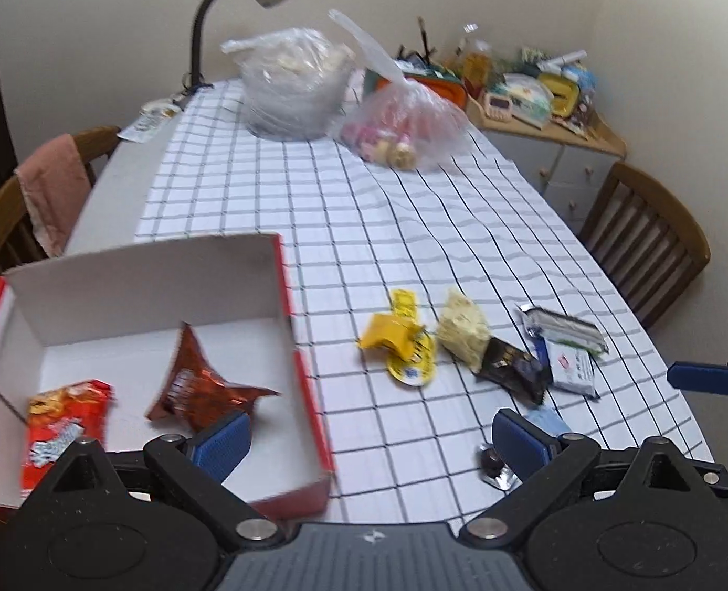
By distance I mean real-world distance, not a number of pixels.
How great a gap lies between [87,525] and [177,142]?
2.370 feet

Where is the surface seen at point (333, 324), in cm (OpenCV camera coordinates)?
(-3.2, 3.0, 40.1)

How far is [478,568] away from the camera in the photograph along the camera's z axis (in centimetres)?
4.6

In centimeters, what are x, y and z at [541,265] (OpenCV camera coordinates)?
(25.8, -4.7, 52.9)

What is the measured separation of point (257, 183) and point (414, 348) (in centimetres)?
36.0

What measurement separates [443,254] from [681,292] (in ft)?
2.668

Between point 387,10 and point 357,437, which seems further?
point 387,10

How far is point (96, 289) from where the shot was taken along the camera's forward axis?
30.0 cm

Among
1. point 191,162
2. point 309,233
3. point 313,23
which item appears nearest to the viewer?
point 309,233

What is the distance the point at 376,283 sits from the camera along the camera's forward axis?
452mm

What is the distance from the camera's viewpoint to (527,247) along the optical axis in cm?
55.0

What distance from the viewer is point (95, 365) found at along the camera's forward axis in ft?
1.045

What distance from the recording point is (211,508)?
0.206 ft

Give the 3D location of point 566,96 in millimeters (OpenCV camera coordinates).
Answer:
(619, -631, 988)

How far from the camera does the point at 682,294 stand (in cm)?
86.1

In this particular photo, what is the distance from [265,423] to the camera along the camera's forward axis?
0.315 m

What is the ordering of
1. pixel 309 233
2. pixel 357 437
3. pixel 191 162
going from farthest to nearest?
pixel 191 162 → pixel 309 233 → pixel 357 437

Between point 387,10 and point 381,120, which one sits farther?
point 387,10

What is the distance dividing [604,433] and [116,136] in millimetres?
998

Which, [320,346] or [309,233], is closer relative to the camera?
[320,346]

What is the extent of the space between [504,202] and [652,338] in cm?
79.6

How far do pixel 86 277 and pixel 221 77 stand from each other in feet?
2.684

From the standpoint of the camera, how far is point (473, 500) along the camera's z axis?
289mm
